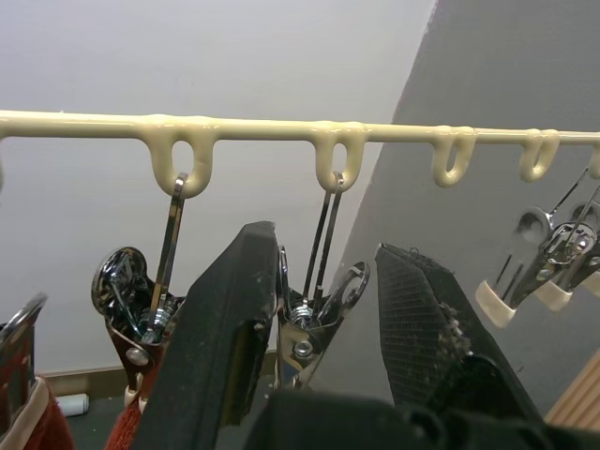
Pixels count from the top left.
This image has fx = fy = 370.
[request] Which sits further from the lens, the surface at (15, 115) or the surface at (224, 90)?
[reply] The surface at (224, 90).
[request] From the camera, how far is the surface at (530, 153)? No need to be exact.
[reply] Approx. 0.15 m.
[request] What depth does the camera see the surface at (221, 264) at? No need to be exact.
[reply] Approx. 0.08 m.
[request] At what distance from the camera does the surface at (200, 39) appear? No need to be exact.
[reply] Approx. 0.51 m.
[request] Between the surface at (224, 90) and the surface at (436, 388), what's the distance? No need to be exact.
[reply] Approx. 0.57 m.
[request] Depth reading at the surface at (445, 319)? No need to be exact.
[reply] Approx. 0.07 m.
